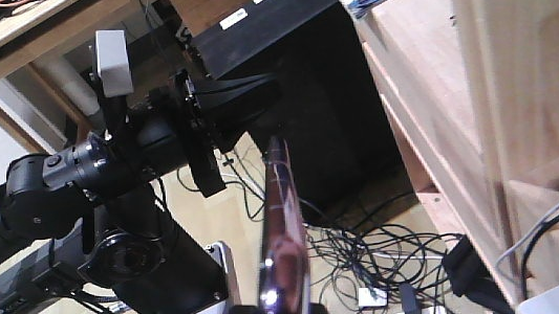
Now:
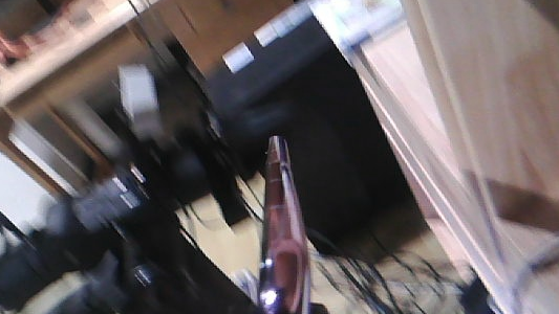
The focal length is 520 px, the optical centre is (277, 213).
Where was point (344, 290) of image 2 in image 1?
[330, 259]
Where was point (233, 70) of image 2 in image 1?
[224, 27]
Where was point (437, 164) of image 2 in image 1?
[447, 127]
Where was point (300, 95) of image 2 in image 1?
[296, 59]
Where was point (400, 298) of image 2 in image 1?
[384, 268]
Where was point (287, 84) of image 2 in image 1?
[284, 46]
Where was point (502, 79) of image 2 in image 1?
[536, 30]
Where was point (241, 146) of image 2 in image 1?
moved
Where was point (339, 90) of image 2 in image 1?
[335, 55]
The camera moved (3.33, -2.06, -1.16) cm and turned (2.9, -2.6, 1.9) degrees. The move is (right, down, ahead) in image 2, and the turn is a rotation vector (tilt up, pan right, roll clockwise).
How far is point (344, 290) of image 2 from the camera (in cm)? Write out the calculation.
In image 1: (330, 259)
Lens distortion: small
Without the rotation = (330, 259) rotated by (-2.9, 2.6, -1.9) degrees = (356, 284)
Parallax in x = 356 - 344 = 12 px
Pixels from centre = 356 - 277 = 79 px
Depth = (focal length * move right - pixels from centre * move ahead) / parallax = (520 * 3.33 - 79 * (-1.16)) / 12 = (1731.6 - (-91.64)) / 12 = 1823.24 / 12 = 151.9 cm
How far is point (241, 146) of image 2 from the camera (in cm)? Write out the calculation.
In image 1: it moved, so can't triangulate
Depth by eye ~ 49.0 cm
